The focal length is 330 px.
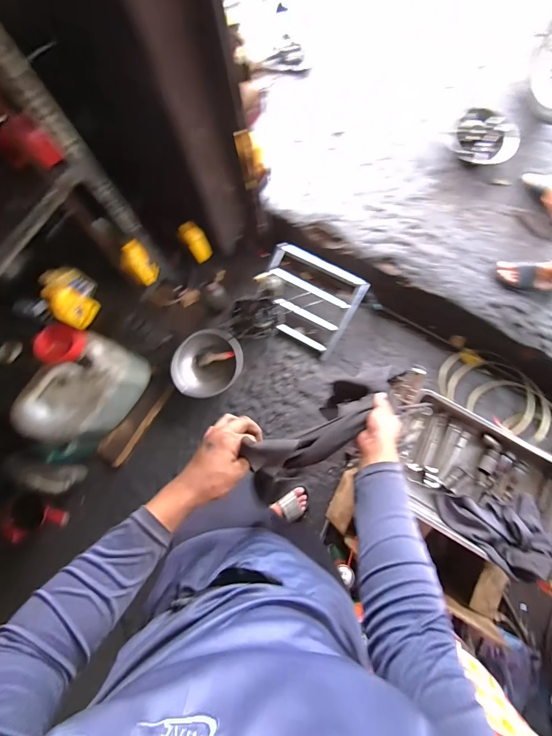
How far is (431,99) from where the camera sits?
5.278ft

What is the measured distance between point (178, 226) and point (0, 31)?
2.432 ft

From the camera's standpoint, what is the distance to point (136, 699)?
0.658ft

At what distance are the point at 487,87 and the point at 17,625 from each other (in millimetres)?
2384

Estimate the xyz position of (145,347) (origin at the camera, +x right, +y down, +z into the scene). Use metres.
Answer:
(-0.530, -0.081, 1.316)

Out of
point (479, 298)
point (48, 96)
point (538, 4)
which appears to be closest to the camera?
point (48, 96)

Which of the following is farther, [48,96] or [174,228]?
[174,228]

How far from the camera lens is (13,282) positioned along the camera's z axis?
4.331 ft

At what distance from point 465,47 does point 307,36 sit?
0.791 metres

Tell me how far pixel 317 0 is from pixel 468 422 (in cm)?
201.6

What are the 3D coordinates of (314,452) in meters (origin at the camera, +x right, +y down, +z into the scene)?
(0.061, 0.134, 0.517)

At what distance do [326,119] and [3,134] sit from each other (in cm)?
132.4

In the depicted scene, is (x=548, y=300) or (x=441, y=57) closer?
(x=548, y=300)

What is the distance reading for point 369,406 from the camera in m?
0.573

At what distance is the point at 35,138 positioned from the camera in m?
0.733

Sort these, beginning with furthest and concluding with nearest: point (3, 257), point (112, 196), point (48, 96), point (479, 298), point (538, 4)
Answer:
point (538, 4), point (479, 298), point (112, 196), point (3, 257), point (48, 96)

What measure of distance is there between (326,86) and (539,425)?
1.780 m

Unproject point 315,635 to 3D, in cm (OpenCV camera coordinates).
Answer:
(4.3, 28.7, 34.9)

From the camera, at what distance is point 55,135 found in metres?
0.756

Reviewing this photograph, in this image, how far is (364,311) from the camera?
4.855ft

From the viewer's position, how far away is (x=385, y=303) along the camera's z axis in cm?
162.9

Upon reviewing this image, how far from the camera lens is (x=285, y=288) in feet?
4.510

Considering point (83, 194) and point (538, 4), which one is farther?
point (538, 4)
